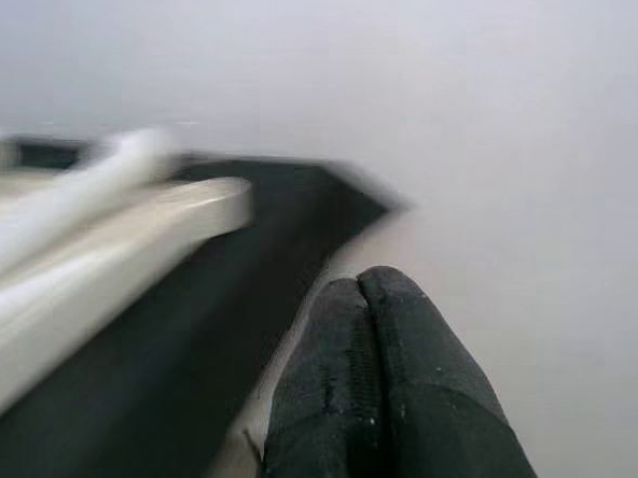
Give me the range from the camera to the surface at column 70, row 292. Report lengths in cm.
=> About 20.1 cm.
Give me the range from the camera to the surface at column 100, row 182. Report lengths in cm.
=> About 29.0 cm.
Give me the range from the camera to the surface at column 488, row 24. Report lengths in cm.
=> About 42.7 cm.
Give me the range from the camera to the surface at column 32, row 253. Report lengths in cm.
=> About 20.9 cm.
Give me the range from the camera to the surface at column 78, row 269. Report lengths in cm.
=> About 21.4 cm.
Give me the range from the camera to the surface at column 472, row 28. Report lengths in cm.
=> About 43.3 cm.
